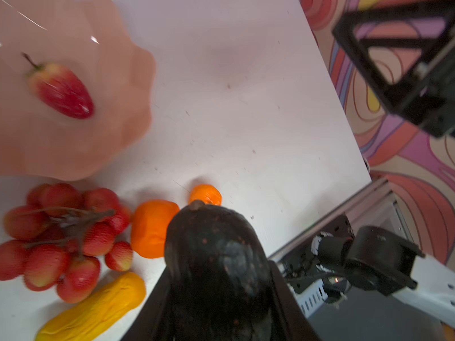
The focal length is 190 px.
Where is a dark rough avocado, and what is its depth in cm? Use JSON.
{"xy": [217, 268], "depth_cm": 6.5}
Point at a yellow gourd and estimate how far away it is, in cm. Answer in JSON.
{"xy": [89, 318], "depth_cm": 22.6}
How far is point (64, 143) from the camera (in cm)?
26.4
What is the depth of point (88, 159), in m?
0.249
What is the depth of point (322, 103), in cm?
49.5
